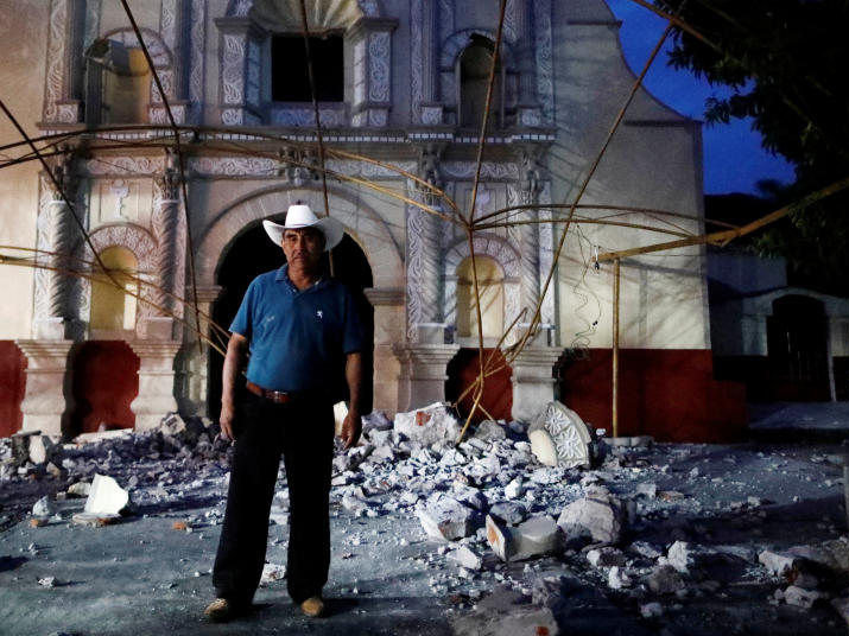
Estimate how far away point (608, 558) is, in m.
3.904
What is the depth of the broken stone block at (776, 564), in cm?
366.8
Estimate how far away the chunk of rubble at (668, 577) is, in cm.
345.1
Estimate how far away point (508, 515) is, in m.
4.855
